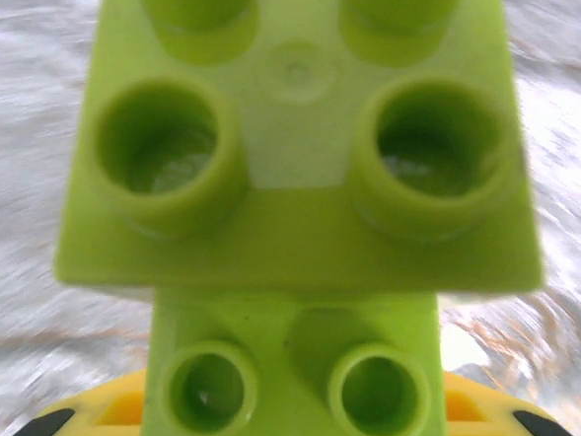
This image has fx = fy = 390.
the point at (99,368) z distance from camera: 164 millimetres
true distance the point at (99,368) to the point at (423,59): 174 millimetres
the point at (564,46) range from camera: 189 millimetres
the point at (134,342) camera distance: 166 millimetres
